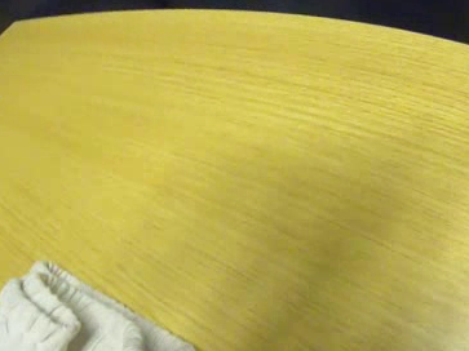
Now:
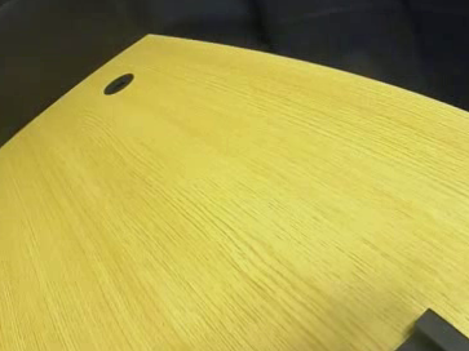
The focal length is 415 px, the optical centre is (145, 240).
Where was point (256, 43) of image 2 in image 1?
[156, 3]
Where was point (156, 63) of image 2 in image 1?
[27, 55]
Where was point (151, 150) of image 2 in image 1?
[37, 199]
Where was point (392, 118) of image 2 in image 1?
[460, 93]
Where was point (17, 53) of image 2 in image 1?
out of view
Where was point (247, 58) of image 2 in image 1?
[154, 23]
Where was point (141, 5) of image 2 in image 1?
out of view
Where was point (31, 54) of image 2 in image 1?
out of view
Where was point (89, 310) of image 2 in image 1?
out of view
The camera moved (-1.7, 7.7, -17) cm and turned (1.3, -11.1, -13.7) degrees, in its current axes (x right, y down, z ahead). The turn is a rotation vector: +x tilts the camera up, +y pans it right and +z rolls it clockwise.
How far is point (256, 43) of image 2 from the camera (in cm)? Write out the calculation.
Match in image 1: (156, 3)
Lens distortion: too large to triangulate
Depth by eye ≈ 68.0 cm
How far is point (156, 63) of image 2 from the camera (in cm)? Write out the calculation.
Match in image 1: (27, 55)
Lens distortion: too large to triangulate
Depth by eye ≈ 58.5 cm
